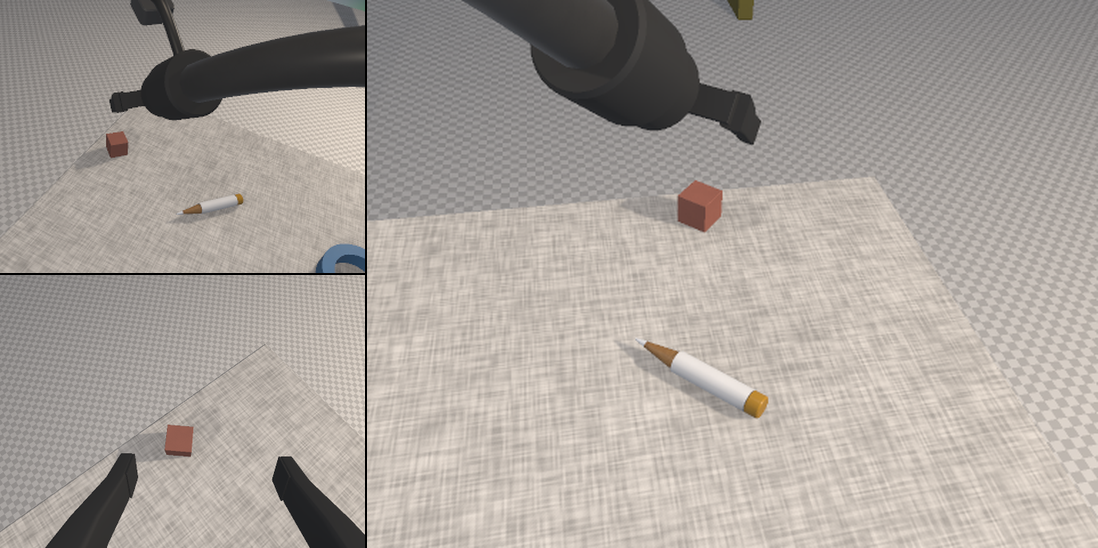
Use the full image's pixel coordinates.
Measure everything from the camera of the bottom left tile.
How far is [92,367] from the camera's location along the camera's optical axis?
1.309 m

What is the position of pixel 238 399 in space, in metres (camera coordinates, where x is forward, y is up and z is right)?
(0.311, 0.016, 0.080)

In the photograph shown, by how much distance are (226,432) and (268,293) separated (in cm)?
156.4

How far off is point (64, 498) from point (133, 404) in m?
0.975

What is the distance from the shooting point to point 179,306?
1.475 meters

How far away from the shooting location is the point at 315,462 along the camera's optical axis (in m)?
0.277

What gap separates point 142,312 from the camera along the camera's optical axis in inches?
57.40

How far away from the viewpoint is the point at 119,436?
45.51 inches

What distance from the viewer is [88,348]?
135.7cm

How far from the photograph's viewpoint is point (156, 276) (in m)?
1.569

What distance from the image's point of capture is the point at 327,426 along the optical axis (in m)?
0.295

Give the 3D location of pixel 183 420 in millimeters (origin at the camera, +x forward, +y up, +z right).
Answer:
(300, -13, 2)

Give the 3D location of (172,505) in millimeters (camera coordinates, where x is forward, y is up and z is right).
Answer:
(260, -115, -11)

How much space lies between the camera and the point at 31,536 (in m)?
0.250
